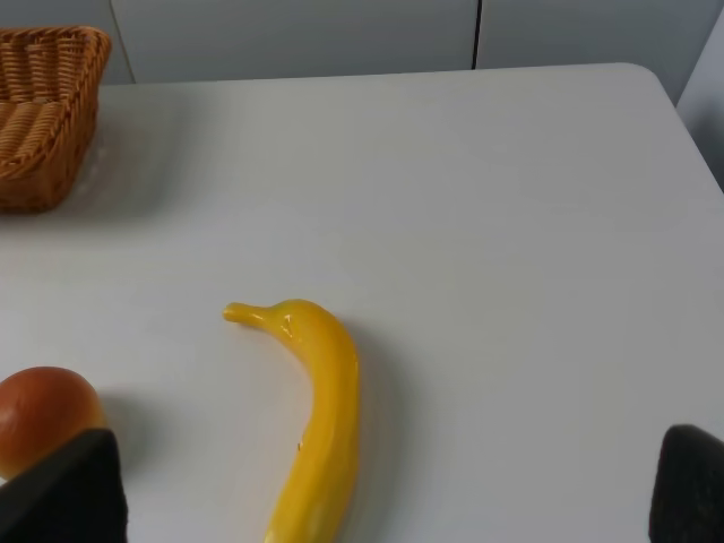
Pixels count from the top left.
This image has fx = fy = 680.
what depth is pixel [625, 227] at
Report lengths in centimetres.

Approximately 50 centimetres.

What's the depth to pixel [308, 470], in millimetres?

Approximately 337 millimetres.

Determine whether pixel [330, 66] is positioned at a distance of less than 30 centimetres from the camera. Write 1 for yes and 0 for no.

0

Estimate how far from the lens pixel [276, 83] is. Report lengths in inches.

Approximately 25 inches.

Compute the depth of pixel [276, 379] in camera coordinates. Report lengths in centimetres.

Approximately 43 centimetres.

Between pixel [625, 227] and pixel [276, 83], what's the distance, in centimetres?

Approximately 34 centimetres.

